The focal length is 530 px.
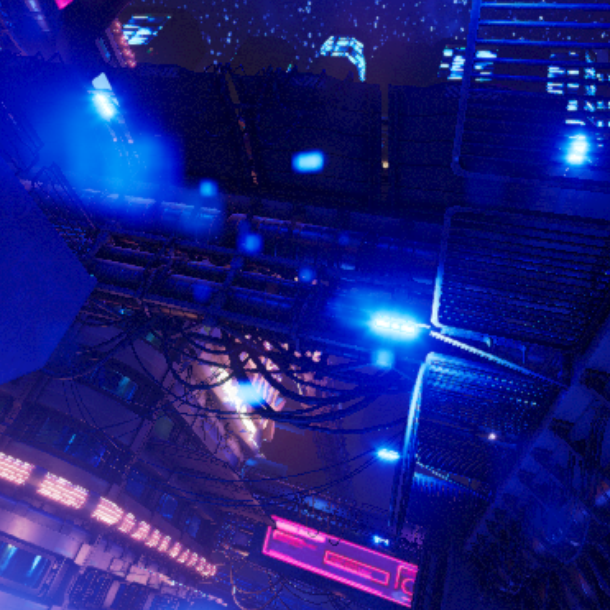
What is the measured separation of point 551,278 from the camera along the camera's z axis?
14597 mm

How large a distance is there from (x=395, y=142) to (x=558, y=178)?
345 inches

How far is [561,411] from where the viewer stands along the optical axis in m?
9.43

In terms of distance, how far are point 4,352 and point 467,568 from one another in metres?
18.3

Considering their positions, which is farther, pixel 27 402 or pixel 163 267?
pixel 27 402

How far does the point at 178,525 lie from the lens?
32.3m

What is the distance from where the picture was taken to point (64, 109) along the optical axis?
17.2 meters

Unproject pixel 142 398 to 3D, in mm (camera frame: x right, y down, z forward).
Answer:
(-7828, 4331, 25213)

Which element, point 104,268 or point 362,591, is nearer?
point 104,268

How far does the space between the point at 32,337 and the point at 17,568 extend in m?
13.1

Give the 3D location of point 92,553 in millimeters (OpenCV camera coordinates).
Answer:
(-8970, 10272, 22670)

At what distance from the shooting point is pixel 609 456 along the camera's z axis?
1046cm

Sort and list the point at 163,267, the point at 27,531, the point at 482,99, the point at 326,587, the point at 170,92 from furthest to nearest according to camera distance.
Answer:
the point at 326,587, the point at 27,531, the point at 163,267, the point at 170,92, the point at 482,99

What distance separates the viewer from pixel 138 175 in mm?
18537

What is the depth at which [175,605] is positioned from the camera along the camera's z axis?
34.6 m

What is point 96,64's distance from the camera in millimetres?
51287

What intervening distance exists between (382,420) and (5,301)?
2930 inches

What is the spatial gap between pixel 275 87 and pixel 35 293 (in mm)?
7770

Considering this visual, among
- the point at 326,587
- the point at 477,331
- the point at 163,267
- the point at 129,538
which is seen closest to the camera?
the point at 477,331

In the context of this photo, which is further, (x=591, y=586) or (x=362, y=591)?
(x=362, y=591)

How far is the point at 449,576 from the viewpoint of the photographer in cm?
2114

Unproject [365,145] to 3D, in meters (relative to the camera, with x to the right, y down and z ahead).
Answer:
(1.69, -4.59, 14.68)

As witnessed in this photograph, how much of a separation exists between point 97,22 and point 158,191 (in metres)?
41.5
